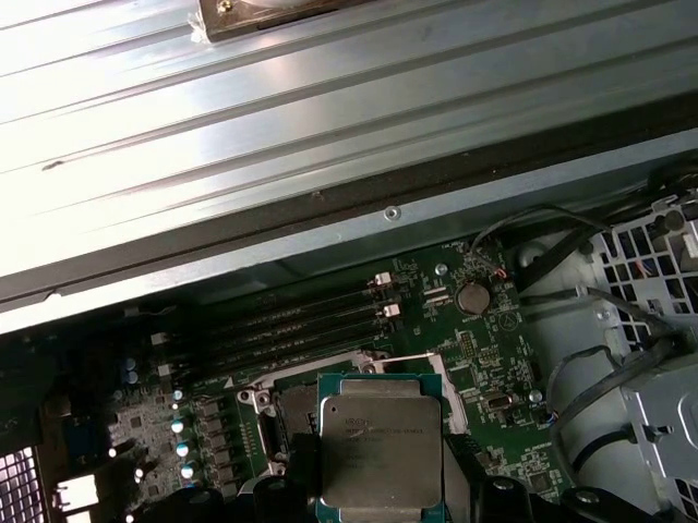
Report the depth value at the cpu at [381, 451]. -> I'd say 5.7 in.
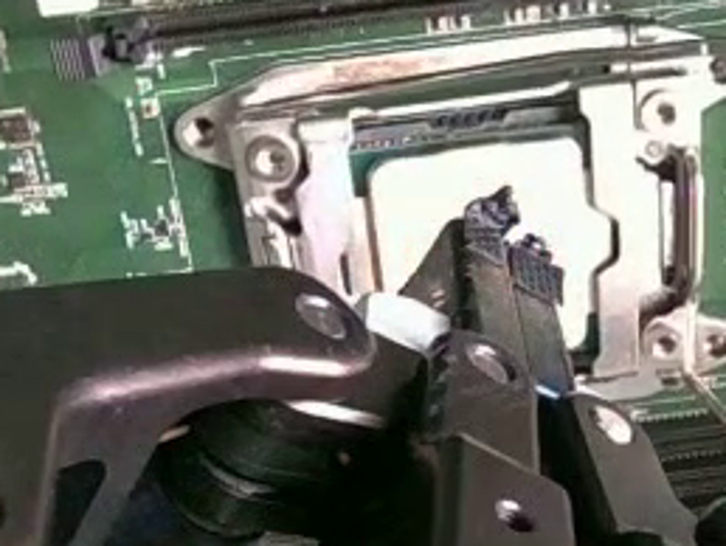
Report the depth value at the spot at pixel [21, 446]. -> I'd say 3.1 in.
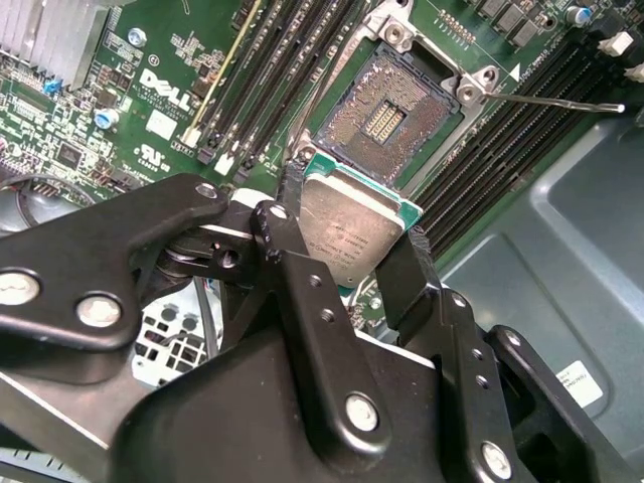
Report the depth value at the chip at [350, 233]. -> I'd say 5.7 in.
